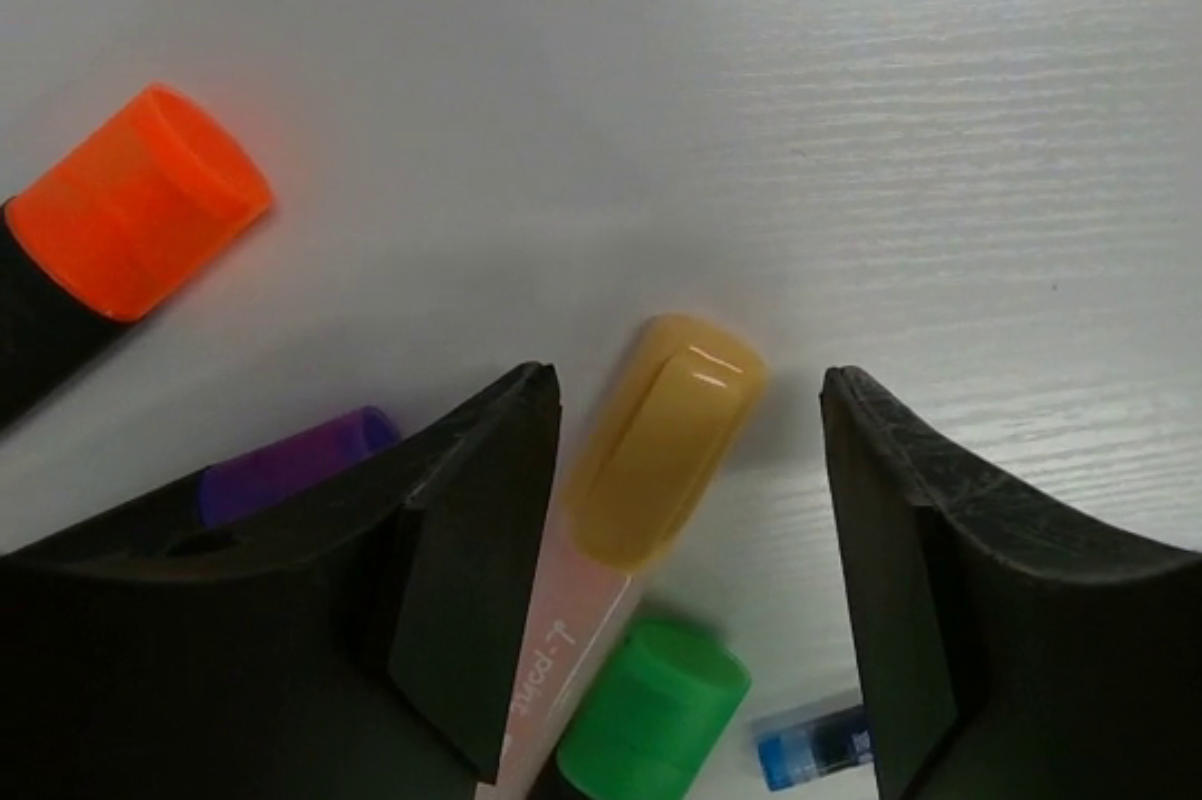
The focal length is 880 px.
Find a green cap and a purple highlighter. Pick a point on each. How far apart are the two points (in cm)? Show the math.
Green cap: at (656, 709), depth ≈ 16.1 cm
Purple highlighter: at (264, 475), depth ≈ 14.9 cm
Offset across the image ≈ 8.1 cm
Depth offset = 16.1 - 14.9 = 1.2 cm
Straight-line distance = sqrt(offset across the image^2 + depth offset^2) = sqrt(8.1^2 + 1.2^2) = 8.2 cm
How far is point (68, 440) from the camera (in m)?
0.160
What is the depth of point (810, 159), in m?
0.159
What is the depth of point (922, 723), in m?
0.078
